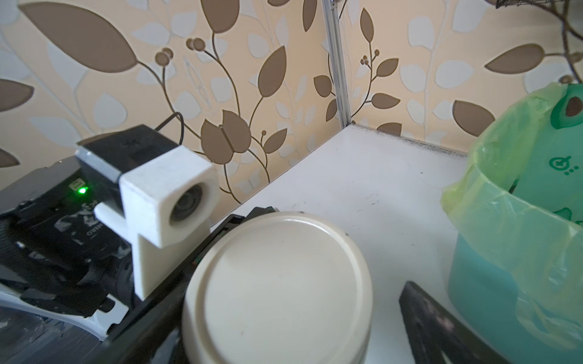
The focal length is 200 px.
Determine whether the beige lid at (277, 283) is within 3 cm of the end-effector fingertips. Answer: Yes
